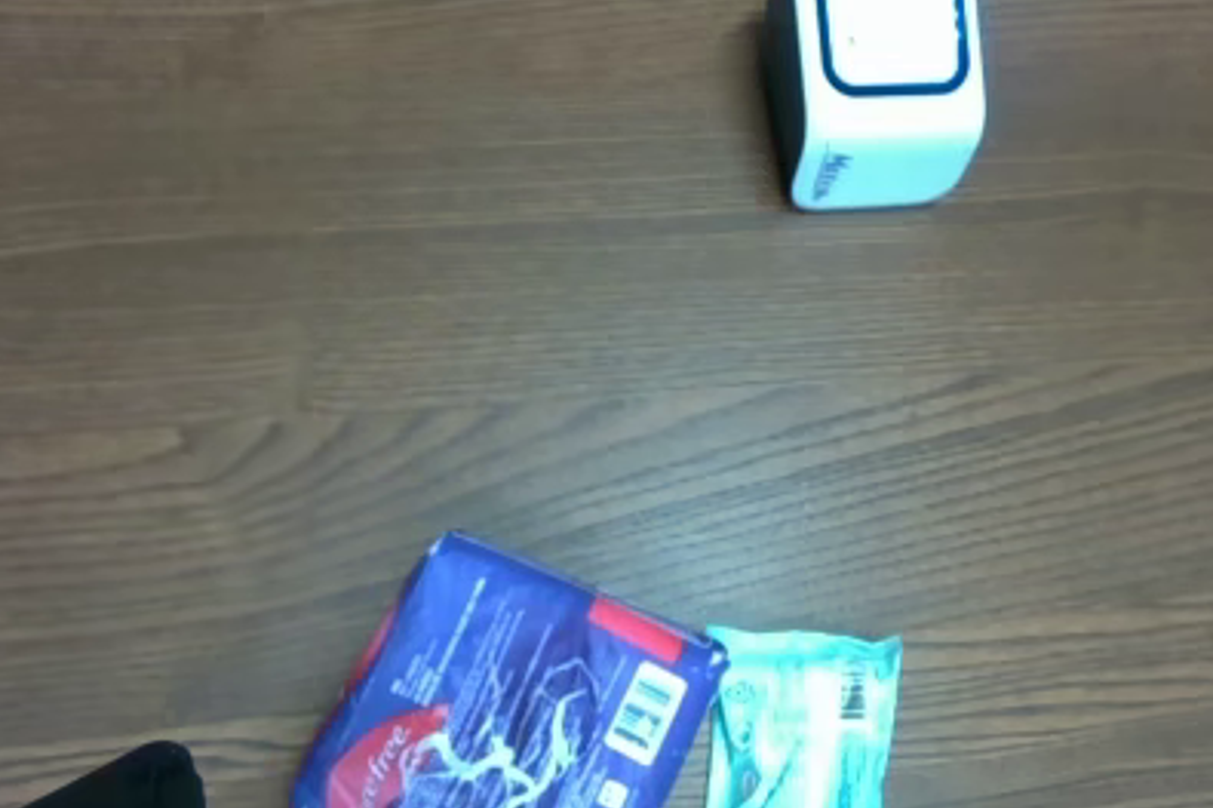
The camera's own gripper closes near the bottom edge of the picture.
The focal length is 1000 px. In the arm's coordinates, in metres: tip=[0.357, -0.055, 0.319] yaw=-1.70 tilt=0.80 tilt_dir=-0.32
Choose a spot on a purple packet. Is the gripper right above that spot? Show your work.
Purple packet: at (505, 738)
Going straight down, the gripper lands at: (559, 790)
Gap right in the image ≈ -0.019 m
Gap up in the image ≈ 0.017 m
Image right, in the arm's axes = (cos(yaw), sin(yaw)) = (cos(-1.70), sin(-1.70)) = (-0.129, -0.992)
Image up, in the arm's axes = (-sin(yaw), cos(yaw)) = (0.992, -0.129)
Move = gap right × image right + gap up × image up = -0.019 × (-0.129, -0.992) + 0.017 × (0.992, -0.129) = (0.019, 0.017) m
Target = tip + move = (0.357, -0.055) + (0.019, 0.017) = (0.376, -0.038) m
Length of the move = √(0.019² + 0.017²) = 0.025 m
Lined up (within 0.02 m)? 0.025 ≥ 0.02, so no
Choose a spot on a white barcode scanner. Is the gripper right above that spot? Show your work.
White barcode scanner: at (873, 72)
Going straight down, the gripper lands at: (559, 790)
Gap right in the image ≈ 0.123 m
Gap up in the image ≈ 0.307 m
Image right, in the arm's axes = (cos(yaw), sin(yaw)) = (cos(-1.70), sin(-1.70)) = (-0.129, -0.992)
Image up, in the arm's axes = (-sin(yaw), cos(yaw)) = (0.992, -0.129)
Move = gap right × image right + gap up × image up = 0.123 × (-0.129, -0.992) + 0.307 × (0.992, -0.129) = (0.289, -0.162) m
Target = tip + move = (0.357, -0.055) + (0.289, -0.162) = (0.646, -0.217) m
Length of the move = √(0.289² + (-0.162)²) = 0.331 m
Lined up (within 0.02 m)? 0.331 ≥ 0.02, so no
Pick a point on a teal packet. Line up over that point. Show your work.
Teal packet: at (806, 711)
Going straight down, the gripper lands at: (559, 790)
Gap right in the image ≈ 0.099 m
Gap up in the image ≈ 0.031 m
Image right, in the arm's axes = (cos(yaw), sin(yaw)) = (cos(-1.70), sin(-1.70)) = (-0.129, -0.992)
Image up, in the arm's axes = (-sin(yaw), cos(yaw)) = (0.992, -0.129)
Move = gap right × image right + gap up × image up = 0.099 × (-0.129, -0.992) + 0.031 × (0.992, -0.129) = (0.018, -0.102) m
Target = tip + move = (0.357, -0.055) + (0.018, -0.102) = (0.375, -0.157) m
Length of the move = √(0.018² + (-0.102)²) = 0.104 m
Lined up before moving (within 0.02 m)? 0.104 ≥ 0.02, so no
